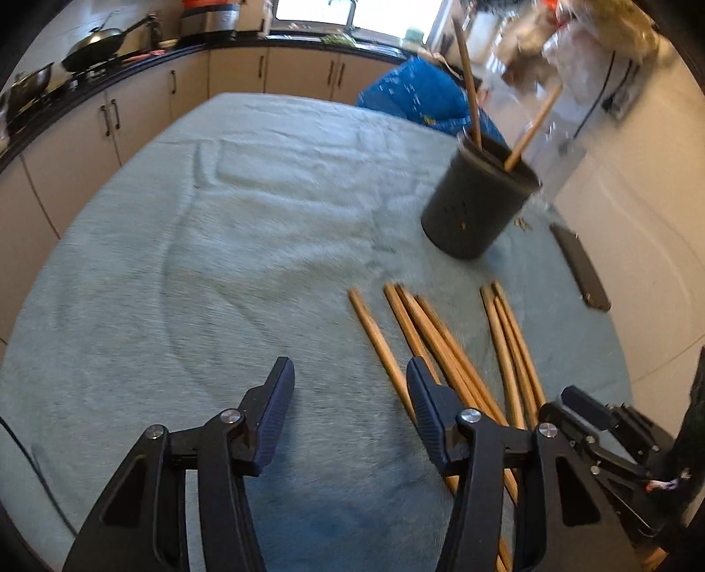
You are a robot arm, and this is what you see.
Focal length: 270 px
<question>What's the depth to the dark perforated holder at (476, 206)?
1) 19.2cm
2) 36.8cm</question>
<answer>1</answer>
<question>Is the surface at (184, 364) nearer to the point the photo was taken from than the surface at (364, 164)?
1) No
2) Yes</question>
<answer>2</answer>
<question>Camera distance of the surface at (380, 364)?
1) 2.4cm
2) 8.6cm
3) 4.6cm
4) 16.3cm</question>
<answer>4</answer>
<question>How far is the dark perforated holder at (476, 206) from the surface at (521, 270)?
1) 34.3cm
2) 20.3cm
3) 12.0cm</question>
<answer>3</answer>
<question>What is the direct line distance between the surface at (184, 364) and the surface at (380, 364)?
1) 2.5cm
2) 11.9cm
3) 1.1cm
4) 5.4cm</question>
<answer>2</answer>
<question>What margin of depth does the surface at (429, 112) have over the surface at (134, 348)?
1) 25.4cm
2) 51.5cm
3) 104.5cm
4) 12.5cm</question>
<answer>2</answer>
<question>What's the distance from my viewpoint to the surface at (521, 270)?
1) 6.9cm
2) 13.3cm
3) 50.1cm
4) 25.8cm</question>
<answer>4</answer>
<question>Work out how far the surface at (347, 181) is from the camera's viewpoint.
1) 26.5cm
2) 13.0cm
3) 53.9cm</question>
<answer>1</answer>
